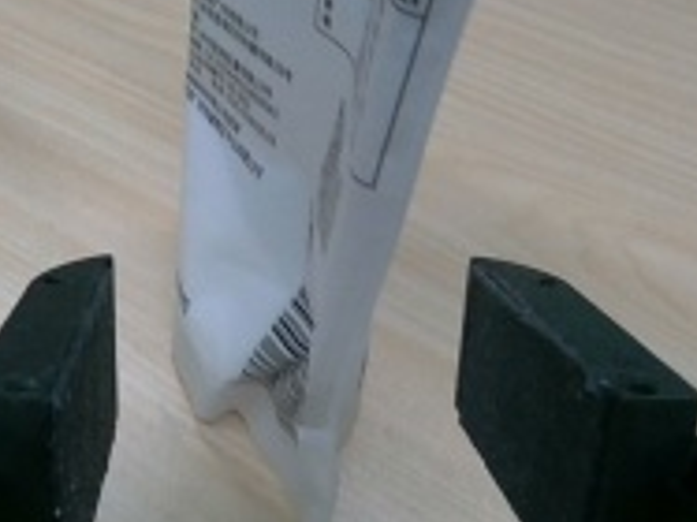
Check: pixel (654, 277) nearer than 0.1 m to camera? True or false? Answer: false
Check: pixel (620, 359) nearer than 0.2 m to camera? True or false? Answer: true
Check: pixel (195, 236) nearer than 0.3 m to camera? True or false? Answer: true
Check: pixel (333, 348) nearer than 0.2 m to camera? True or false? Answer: true
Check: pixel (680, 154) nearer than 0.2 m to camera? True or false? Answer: false
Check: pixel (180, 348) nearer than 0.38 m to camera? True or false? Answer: true
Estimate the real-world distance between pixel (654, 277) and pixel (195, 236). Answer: approximately 0.132 m
